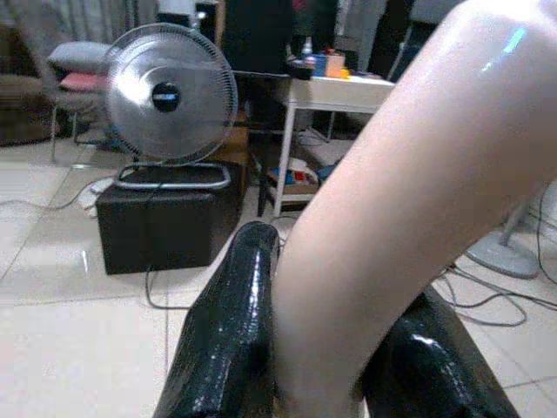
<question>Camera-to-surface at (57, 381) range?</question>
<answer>859 millimetres from the camera.</answer>
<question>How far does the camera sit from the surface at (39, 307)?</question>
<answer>It's 1021 millimetres away.</answer>
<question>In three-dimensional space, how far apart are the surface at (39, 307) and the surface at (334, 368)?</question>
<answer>They're about 1214 millimetres apart.</answer>
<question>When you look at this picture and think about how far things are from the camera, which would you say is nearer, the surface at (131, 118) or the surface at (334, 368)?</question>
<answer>The surface at (334, 368) is nearer.</answer>
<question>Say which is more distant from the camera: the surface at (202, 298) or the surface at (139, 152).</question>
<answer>The surface at (139, 152) is further away.</answer>
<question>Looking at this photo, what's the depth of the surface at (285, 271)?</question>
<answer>Depth: 64 millimetres.</answer>
